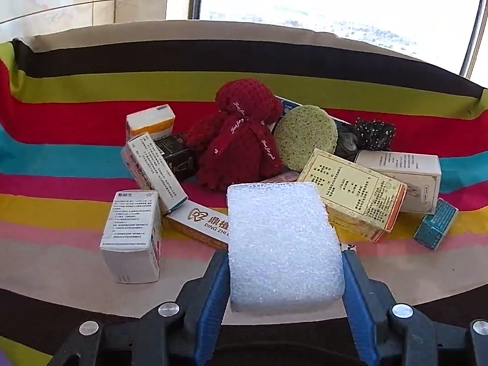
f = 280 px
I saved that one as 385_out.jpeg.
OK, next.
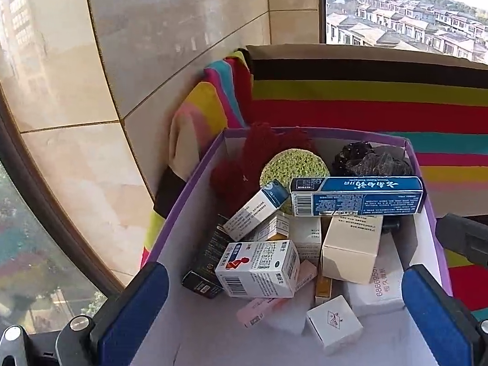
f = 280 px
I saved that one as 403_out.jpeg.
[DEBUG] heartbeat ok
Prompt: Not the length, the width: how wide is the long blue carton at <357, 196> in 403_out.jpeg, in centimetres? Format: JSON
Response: {"value_cm": 3.5}

